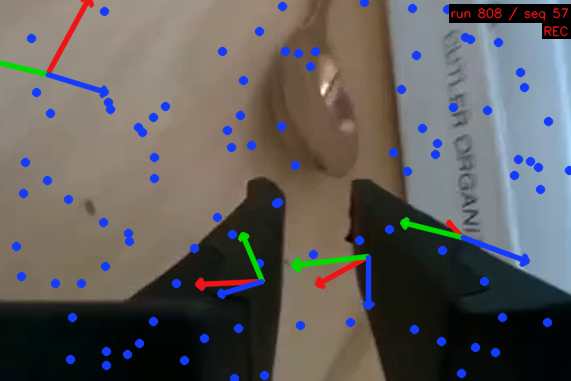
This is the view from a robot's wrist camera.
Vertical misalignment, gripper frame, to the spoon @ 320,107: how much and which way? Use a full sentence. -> Relative to where the jaws point in the wrist view, the spoon @ 320,107 is 1 cm up.
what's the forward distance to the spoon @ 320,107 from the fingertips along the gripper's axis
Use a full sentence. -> The remaining forward travel before the fingers are even with the spoon @ 320,107 is 4 cm.
